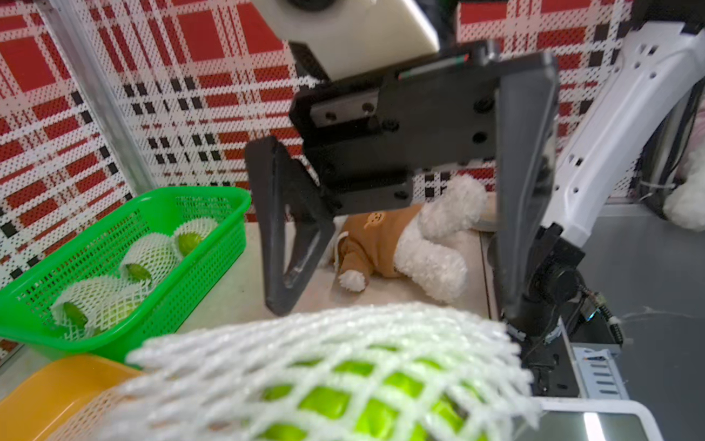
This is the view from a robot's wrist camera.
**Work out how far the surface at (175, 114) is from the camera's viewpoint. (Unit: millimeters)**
about 769mm

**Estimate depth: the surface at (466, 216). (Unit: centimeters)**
about 52.5cm

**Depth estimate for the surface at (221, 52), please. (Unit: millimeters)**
about 687mm

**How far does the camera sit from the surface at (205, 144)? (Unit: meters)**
about 0.787m

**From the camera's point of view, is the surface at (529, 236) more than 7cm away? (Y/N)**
Y

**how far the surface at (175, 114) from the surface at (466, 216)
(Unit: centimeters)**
about 61.0cm

